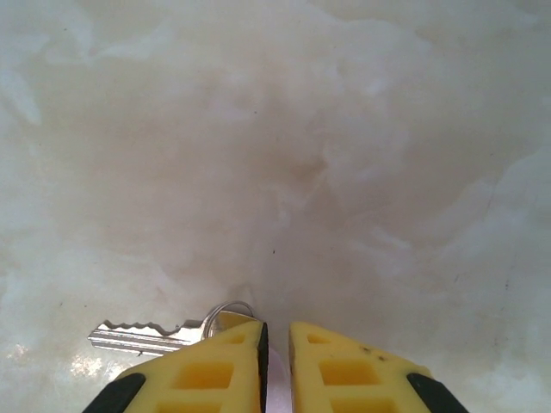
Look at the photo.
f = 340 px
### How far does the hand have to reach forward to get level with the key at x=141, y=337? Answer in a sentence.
Measured along the approach axis, the fingertips are short of the key at x=141, y=337 by 7 millimeters.

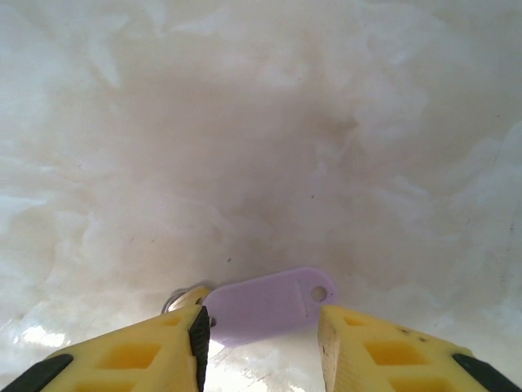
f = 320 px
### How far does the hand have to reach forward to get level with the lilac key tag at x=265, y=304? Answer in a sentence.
Measured along the approach axis, the fingertips are short of the lilac key tag at x=265, y=304 by 19 millimeters.

